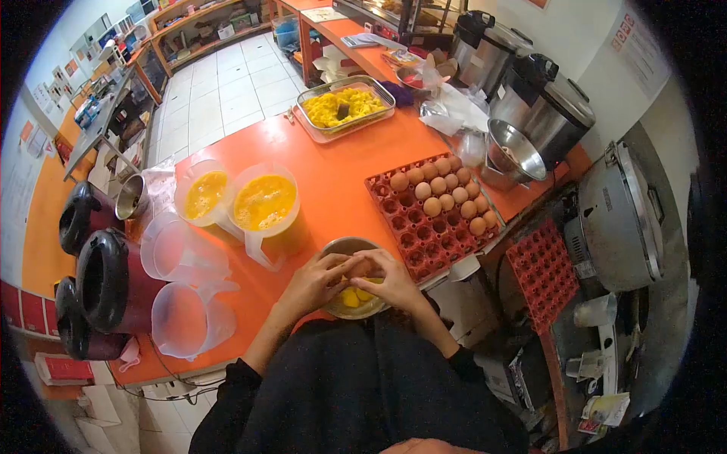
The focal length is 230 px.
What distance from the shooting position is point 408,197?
0.571 metres

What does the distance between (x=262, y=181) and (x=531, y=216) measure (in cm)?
83.1

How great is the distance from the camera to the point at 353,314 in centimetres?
43.5

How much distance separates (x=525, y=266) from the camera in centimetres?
53.3

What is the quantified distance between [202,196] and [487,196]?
0.762m

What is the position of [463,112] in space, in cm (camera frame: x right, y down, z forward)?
(40.4, -40.5, 68.6)

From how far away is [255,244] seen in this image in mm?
354

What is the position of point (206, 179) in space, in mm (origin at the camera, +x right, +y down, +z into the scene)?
(-299, -96, 411)

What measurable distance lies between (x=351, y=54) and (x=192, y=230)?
3.707 ft

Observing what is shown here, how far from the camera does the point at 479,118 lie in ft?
2.198

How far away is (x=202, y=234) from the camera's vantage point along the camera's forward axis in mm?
413

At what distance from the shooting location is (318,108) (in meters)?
0.672

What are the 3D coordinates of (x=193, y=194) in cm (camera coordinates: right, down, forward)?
(-32.4, -6.4, 39.8)

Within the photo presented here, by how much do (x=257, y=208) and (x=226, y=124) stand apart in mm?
1965

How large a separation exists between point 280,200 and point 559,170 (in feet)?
3.774

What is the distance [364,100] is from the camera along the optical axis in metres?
0.720

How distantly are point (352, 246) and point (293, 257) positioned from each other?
149 mm

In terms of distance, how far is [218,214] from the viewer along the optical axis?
0.362m
